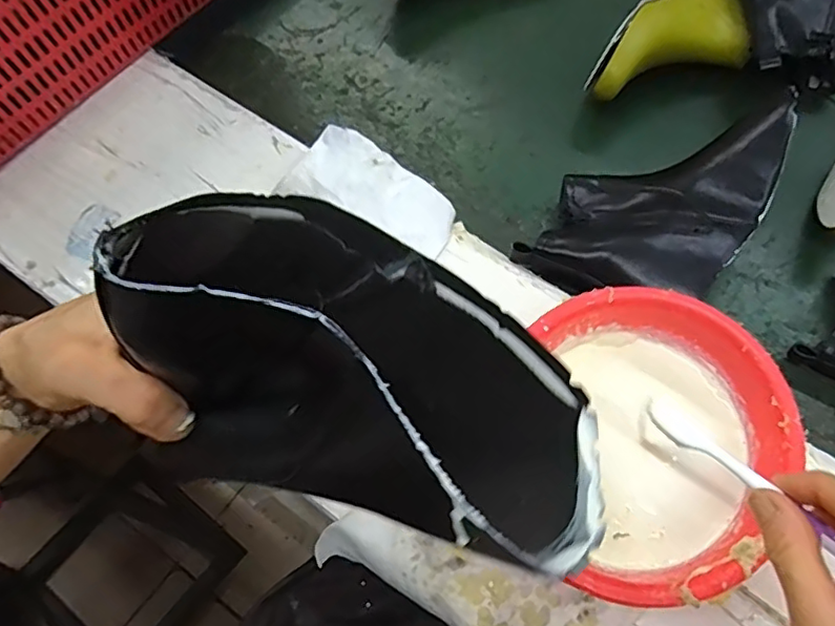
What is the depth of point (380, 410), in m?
0.20
